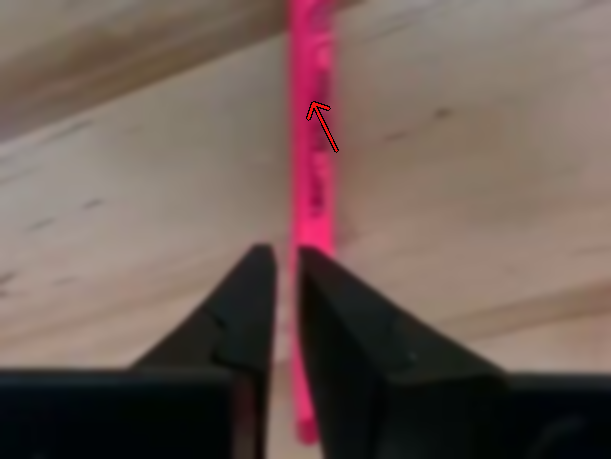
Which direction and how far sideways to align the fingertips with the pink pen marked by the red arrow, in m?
right: 0.005 meters

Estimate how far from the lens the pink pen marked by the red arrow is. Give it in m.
0.116 meters

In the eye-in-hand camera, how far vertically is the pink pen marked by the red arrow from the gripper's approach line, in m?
up: 0.033 meters

